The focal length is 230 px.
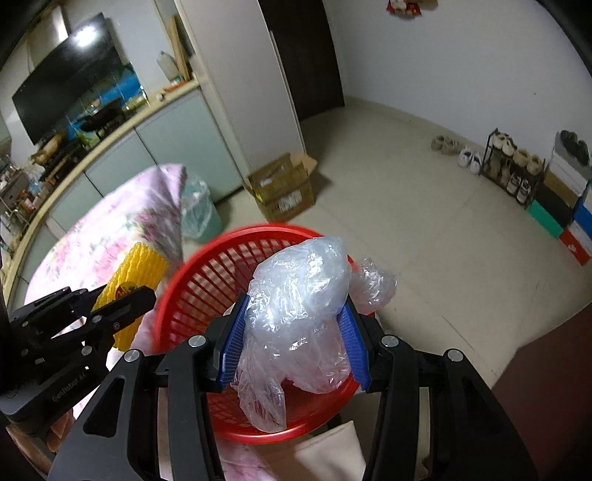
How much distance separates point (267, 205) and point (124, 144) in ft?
2.67

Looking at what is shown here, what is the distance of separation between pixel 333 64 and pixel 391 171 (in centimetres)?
135.3

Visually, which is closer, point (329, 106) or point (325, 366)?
point (325, 366)

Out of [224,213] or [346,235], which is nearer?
[346,235]

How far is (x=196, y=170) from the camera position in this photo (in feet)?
3.75

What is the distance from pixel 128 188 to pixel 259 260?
1.224 feet

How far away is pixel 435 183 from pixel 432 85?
81.8 centimetres

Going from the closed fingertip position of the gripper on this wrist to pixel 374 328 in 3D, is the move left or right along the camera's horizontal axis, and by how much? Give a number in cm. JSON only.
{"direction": "right", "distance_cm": 3.2}

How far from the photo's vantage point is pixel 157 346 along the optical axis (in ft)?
0.56

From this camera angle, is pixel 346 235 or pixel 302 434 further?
pixel 346 235

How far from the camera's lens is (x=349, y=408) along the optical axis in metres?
0.59

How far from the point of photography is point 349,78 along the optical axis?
1.72 m

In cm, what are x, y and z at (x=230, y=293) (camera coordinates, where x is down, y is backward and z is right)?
(6.2, -26.7, -7.7)

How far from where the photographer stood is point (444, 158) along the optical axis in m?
1.18

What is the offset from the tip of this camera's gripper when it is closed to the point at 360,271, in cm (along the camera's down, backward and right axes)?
(-1.9, -0.5, 4.0)

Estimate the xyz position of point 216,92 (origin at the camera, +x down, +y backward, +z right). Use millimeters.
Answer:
(-600, -726, -309)

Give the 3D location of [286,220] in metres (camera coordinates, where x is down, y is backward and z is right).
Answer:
(-0.113, -1.142, -0.037)

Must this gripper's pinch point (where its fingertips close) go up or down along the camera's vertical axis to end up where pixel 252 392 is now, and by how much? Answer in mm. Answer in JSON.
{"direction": "down", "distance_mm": 32}

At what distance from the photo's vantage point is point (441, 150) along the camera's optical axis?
1.21m

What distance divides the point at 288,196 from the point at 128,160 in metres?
0.86

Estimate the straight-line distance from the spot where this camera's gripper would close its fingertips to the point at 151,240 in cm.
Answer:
24.5

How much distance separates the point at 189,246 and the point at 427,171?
4.725 feet

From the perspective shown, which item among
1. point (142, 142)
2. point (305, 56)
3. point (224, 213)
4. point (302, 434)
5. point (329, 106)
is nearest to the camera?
point (302, 434)

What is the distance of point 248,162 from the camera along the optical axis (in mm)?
1014

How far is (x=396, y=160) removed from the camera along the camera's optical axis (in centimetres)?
127.2

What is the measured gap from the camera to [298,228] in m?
0.22

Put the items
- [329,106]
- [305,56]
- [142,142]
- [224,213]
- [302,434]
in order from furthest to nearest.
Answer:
[329,106] → [305,56] → [224,213] → [142,142] → [302,434]
